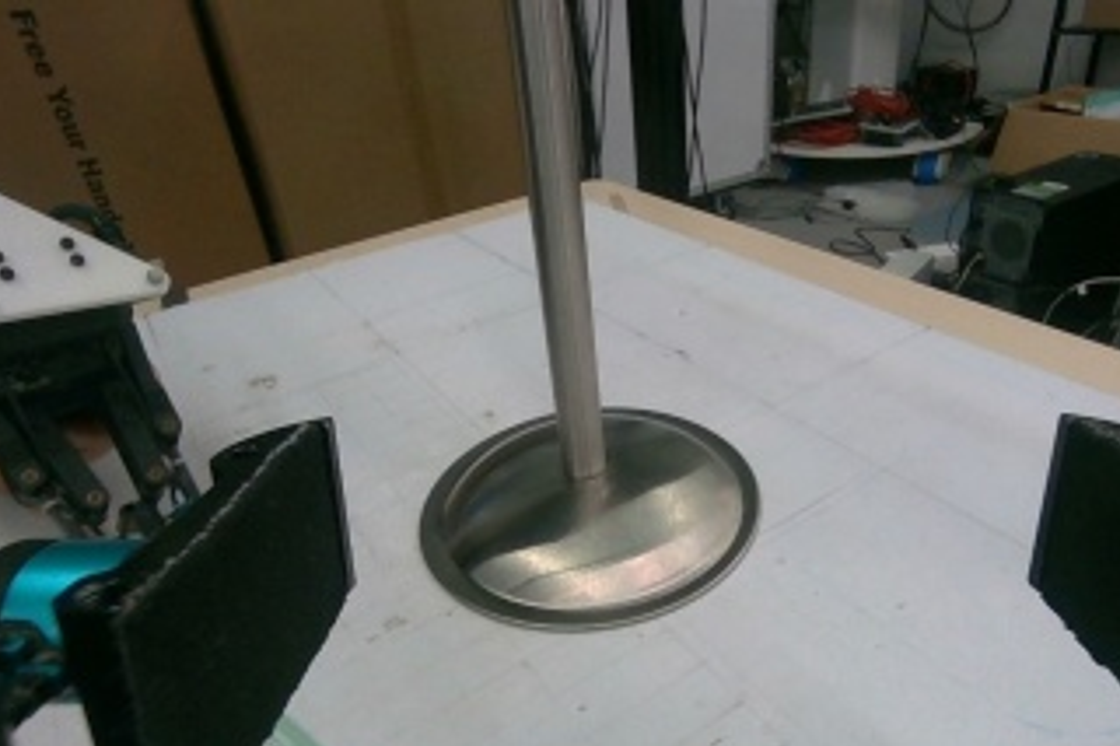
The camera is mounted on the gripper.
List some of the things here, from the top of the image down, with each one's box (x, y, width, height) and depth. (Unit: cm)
- brown cardboard box: [200, 0, 325, 256]; 136.6 cm
- metal paper towel holder: [420, 0, 340, 630]; 31.7 cm

